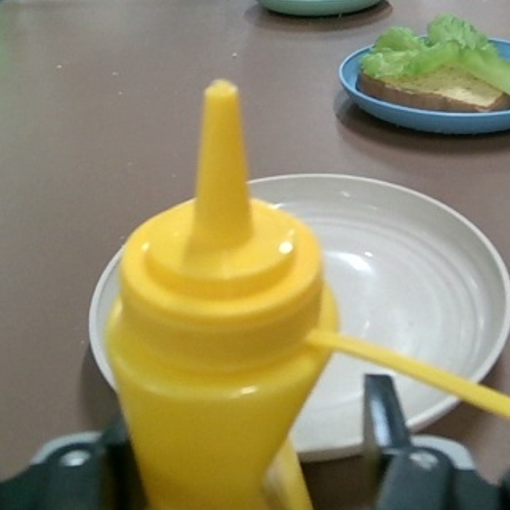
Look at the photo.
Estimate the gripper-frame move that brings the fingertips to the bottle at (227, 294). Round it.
Left: 0 centimeters, then up: 5 centimeters, then back: 6 centimeters.
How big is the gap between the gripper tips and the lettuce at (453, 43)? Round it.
41 centimeters.
